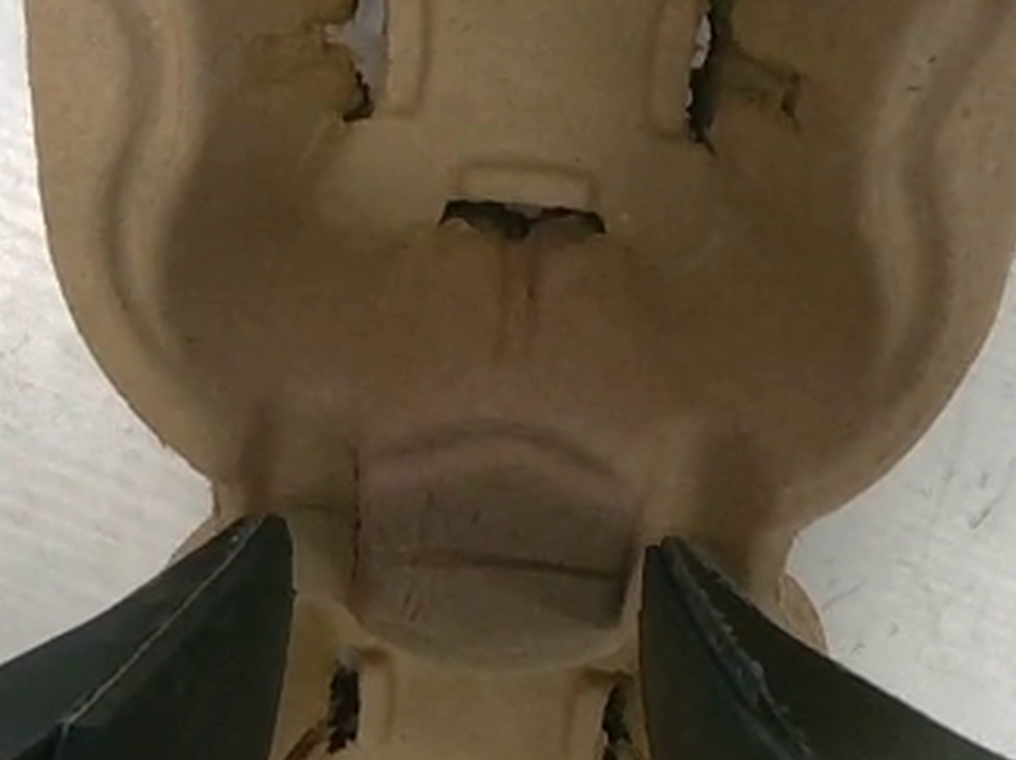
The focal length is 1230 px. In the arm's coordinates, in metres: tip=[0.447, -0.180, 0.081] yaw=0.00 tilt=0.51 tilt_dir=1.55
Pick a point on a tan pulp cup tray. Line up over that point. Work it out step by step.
Tan pulp cup tray: at (546, 38)
Spot straight below the gripper: (460, 553)
Gap right in the image ≈ 0.010 m
Gap up in the image ≈ 0.057 m
Image right, in the arm's axes = (cos(yaw), sin(yaw)) = (cos(0.00), sin(0.00)) = (1.000, 0.000)
Image up, in the arm's axes = (-sin(yaw), cos(yaw)) = (0.000, 1.000)
Move = gap right × image right + gap up × image up = 0.010 × (1.000, 0.000) + 0.057 × (0.000, 1.000) = (0.010, 0.057) m
Target = tip + move = (0.447, -0.180) + (0.010, 0.057) = (0.457, -0.123) m
Length of the move = √(0.010² + 0.057²) = 0.058 m
Lined up before moving (within 0.02 m)? 0.058 ≥ 0.02, so no
